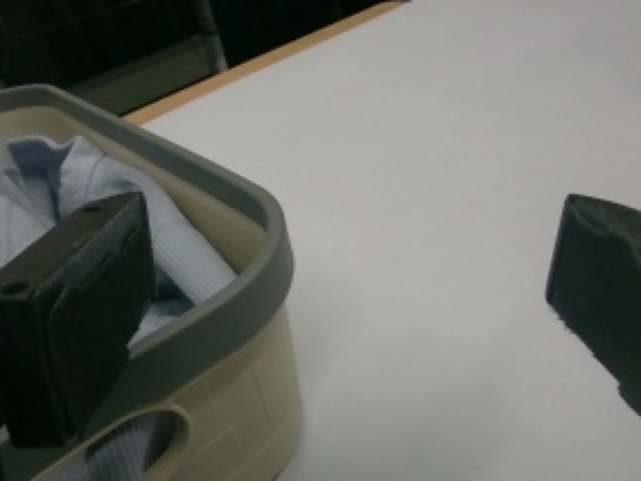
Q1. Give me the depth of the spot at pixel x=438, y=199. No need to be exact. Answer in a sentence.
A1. The distance between the lens and the spot at pixel x=438, y=199 is 28 cm.

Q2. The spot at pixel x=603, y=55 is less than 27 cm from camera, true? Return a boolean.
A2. False

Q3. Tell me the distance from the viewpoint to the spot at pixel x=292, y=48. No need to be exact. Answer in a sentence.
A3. Along the camera's viewing axis, the spot at pixel x=292, y=48 is 65 cm out.

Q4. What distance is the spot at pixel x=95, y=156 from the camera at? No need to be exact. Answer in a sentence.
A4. The estimated depth of the spot at pixel x=95, y=156 from the camera is 23 cm.

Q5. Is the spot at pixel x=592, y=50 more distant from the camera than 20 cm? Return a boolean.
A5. True

